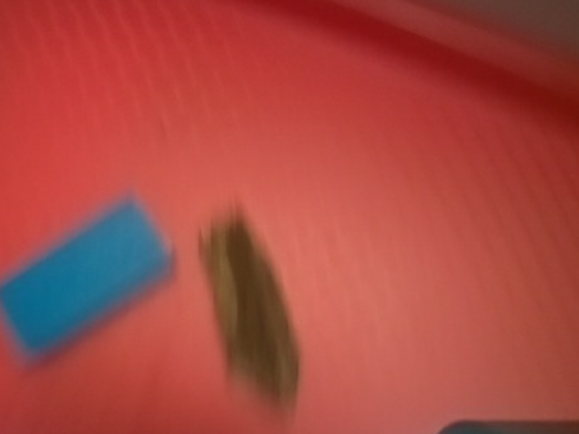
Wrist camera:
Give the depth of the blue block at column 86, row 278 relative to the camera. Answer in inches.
The blue block at column 86, row 278 sits about 7.2 in away.
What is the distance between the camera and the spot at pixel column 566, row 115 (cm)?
Roughly 22.3 cm from the viewpoint.
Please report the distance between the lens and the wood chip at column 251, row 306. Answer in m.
Depth: 0.194 m.
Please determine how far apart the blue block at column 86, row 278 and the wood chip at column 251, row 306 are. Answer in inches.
It's about 2.3 in.
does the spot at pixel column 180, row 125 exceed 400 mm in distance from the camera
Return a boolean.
false
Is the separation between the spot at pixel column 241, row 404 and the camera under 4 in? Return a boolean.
false
